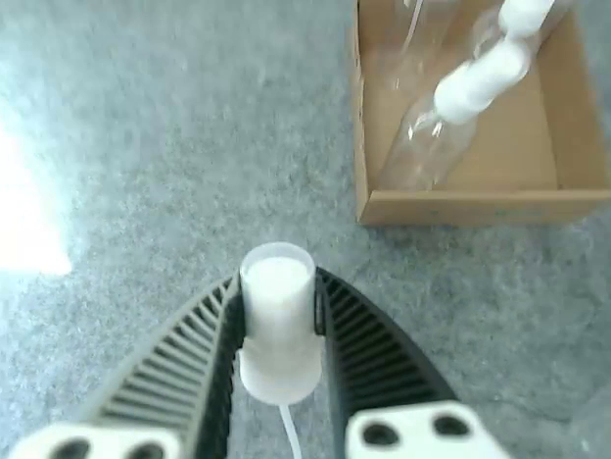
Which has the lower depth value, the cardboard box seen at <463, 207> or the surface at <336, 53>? cardboard box seen at <463, 207>
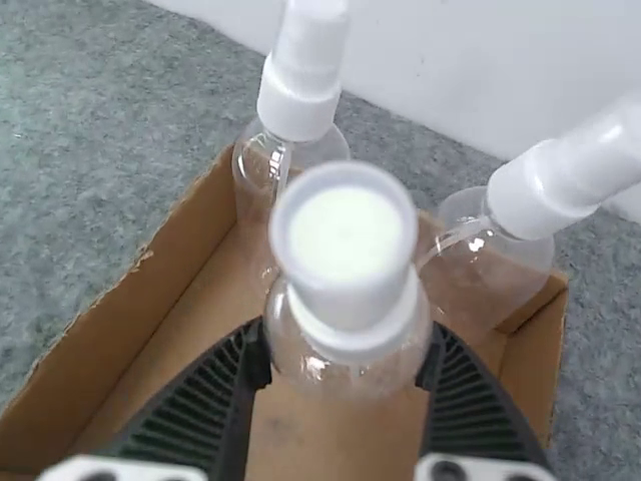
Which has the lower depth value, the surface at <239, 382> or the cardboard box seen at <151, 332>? surface at <239, 382>
